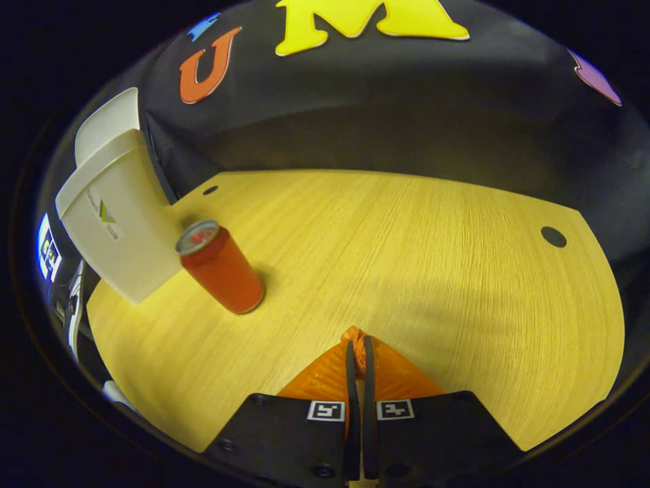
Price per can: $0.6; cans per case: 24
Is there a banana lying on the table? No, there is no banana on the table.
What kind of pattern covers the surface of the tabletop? The tabletop has a light wood-grain pattern.
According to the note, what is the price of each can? $0.6 per can
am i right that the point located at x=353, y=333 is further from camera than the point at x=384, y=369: yes
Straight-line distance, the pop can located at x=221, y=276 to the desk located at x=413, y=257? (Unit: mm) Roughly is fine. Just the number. 212
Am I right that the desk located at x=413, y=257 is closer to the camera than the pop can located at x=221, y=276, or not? no
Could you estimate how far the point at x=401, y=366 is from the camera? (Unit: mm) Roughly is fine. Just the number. 99
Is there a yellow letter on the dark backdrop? Yes, there is.
